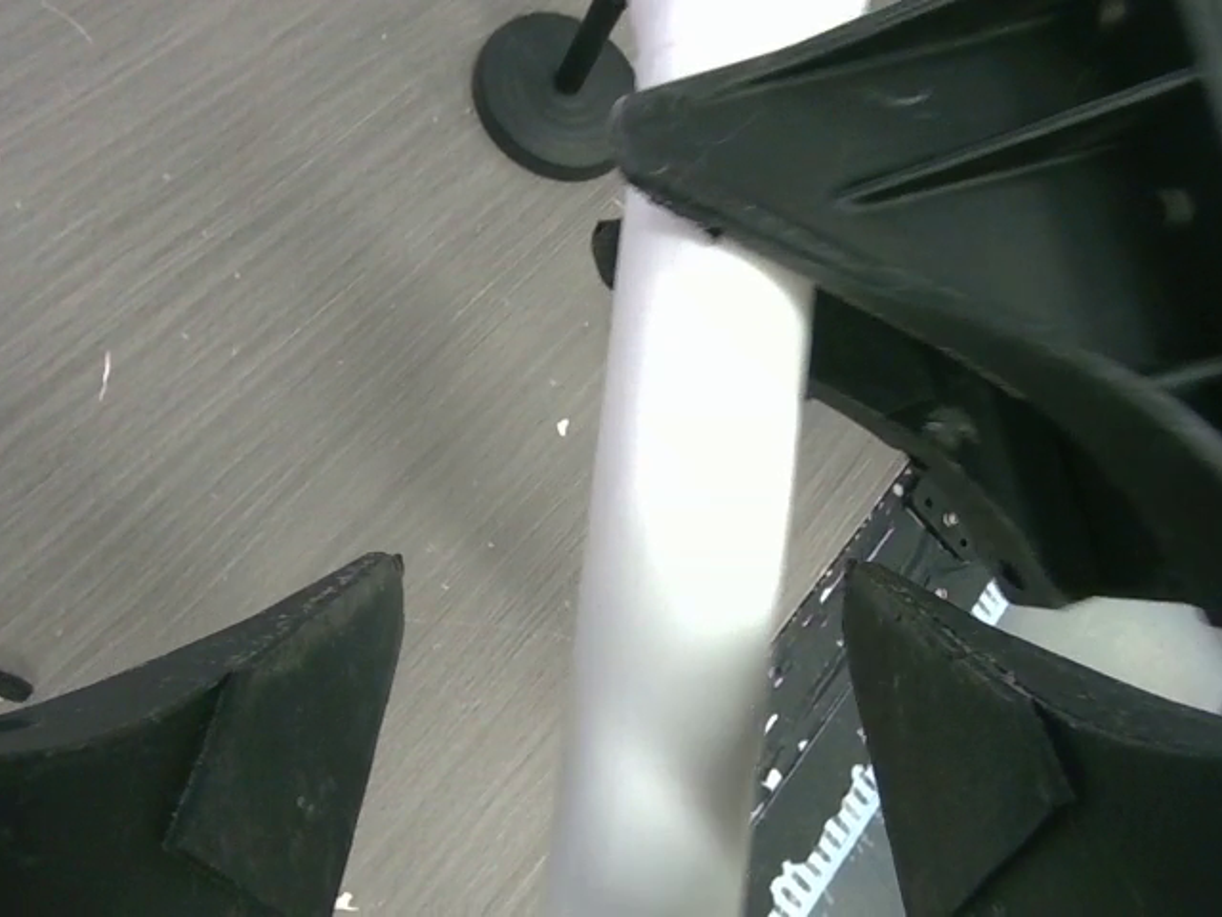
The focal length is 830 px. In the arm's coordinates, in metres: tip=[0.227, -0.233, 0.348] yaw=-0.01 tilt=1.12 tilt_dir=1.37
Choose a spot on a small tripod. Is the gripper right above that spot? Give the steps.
Small tripod: pixel (6, 686)
Where the gripper would land: (619, 562)
Offset right in the picture ≈ -0.180 m
Offset up in the picture ≈ -0.034 m
Picture right, in the arm's axes = (cos(yaw), sin(yaw)) = (cos(-0.01), sin(-0.01)) = (1.000, -0.010)
Picture up, in the arm's axes = (-sin(yaw), cos(yaw)) = (0.010, 1.000)
Move = offset right * picture right + offset up * picture up = -0.180 * (1.000, -0.010) + (-0.034) * (0.010, 1.000) = (-0.180, -0.032) m
New position = tip + move = (0.227, -0.233) + (-0.180, -0.032) = (0.047, -0.265) m
Distance to move = sqrt((-0.180)^2 + (-0.032)^2) = 0.183 m
Lined up (within 0.02 m)? 0.183 >= 0.02, so no
